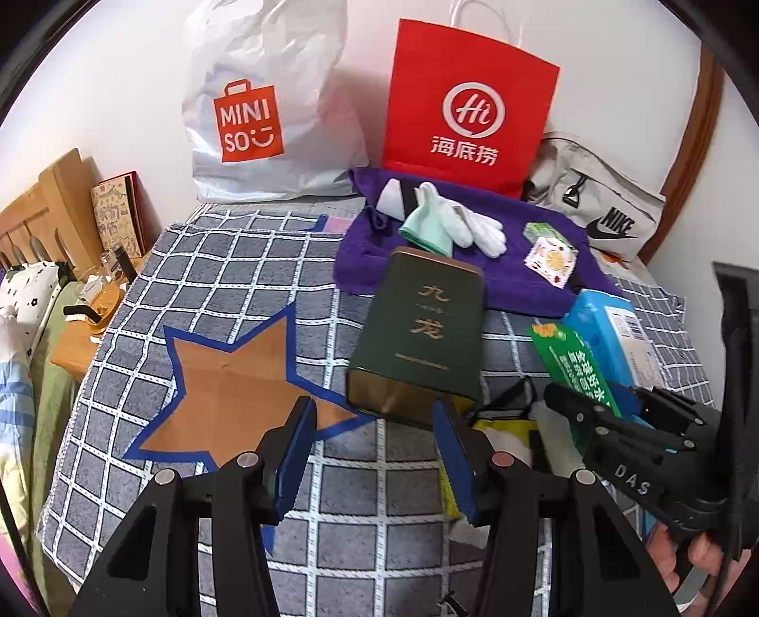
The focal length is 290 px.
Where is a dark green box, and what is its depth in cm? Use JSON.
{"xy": [417, 352], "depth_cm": 16.8}
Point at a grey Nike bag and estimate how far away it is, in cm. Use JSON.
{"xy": [575, 181], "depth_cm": 35.2}
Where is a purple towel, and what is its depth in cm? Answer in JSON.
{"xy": [515, 288], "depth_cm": 25.9}
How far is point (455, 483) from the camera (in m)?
0.081
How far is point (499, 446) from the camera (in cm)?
17.0
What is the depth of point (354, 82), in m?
0.344
